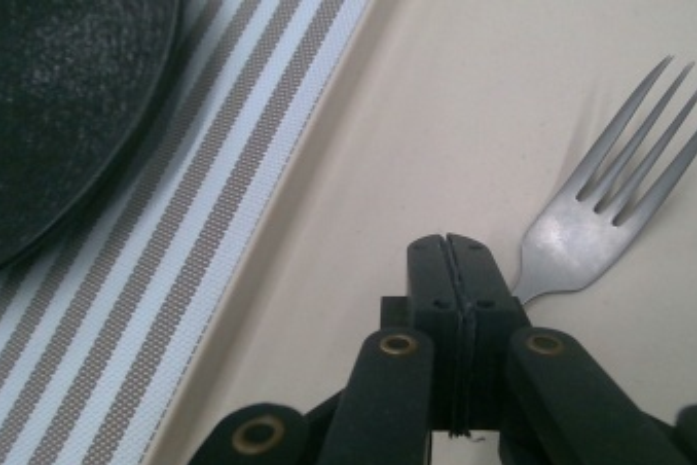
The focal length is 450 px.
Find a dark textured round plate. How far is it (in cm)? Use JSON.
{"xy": [64, 58], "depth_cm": 22.3}
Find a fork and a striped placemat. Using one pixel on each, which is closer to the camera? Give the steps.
Fork: pixel (582, 231), depth ≈ 12.4 cm
Striped placemat: pixel (83, 324), depth ≈ 17.1 cm
Depths: 12.4 < 17.1
Answer: fork
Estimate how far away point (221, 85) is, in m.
0.192
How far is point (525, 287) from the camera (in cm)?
12.3
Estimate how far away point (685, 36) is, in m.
0.133
